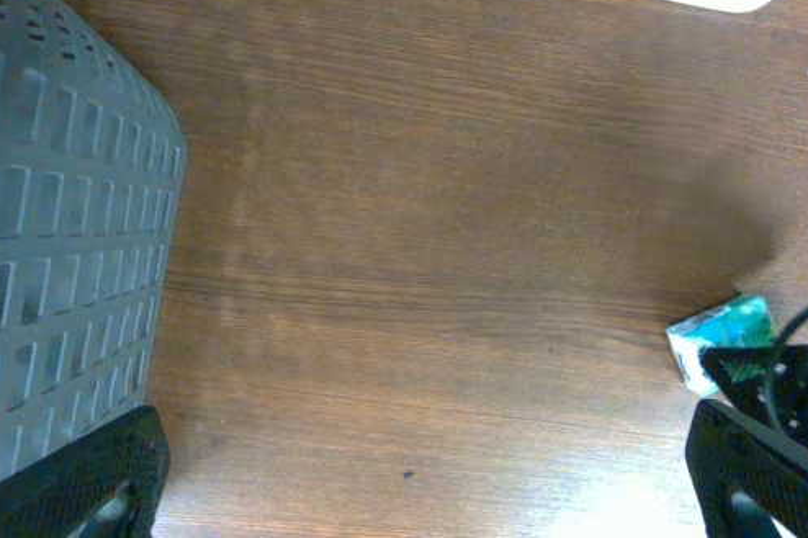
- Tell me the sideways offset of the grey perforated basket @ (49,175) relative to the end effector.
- 159 mm to the left.
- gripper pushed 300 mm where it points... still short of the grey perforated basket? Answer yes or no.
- No.
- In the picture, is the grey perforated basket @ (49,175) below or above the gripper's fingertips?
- Above.
